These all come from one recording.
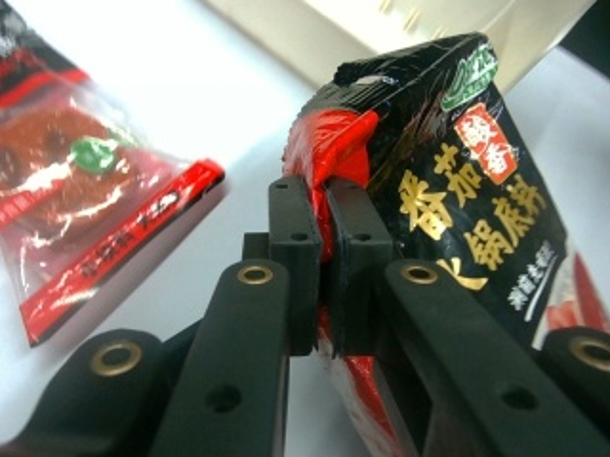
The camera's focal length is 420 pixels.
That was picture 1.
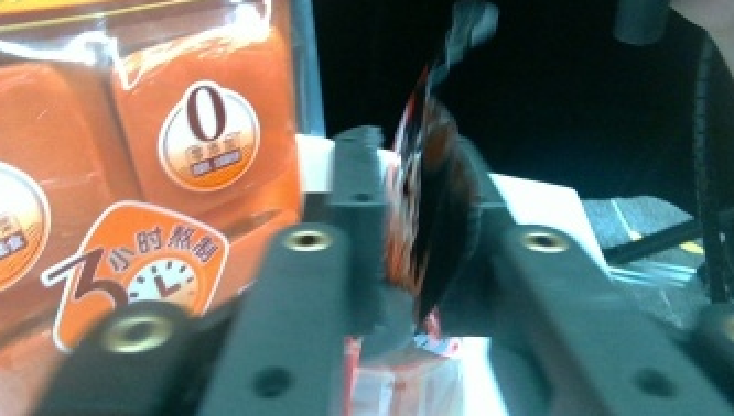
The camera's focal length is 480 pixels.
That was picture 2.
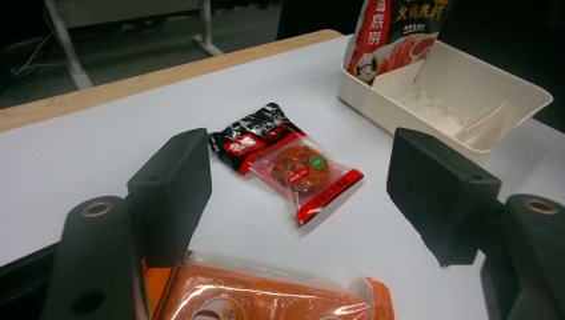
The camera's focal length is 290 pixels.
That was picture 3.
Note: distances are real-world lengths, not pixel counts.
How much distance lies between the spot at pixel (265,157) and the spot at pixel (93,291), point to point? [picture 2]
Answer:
The distance is about 7.1 cm.
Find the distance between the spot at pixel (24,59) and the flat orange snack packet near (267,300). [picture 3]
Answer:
Just about 200.0 cm.
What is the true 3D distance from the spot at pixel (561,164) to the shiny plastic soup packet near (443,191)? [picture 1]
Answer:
About 22.4 cm apart.
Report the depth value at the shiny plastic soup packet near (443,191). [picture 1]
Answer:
Around 14.3 cm.
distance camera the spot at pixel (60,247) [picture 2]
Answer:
13.5 cm or so.
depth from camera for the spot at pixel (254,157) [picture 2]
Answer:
About 17.3 cm.
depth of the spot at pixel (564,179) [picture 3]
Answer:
The depth is 38.8 cm.
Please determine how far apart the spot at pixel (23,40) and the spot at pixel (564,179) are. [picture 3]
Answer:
roughly 224.7 cm
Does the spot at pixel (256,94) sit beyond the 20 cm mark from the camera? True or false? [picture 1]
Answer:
True.
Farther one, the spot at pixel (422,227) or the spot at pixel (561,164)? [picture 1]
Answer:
The spot at pixel (561,164) is deeper.
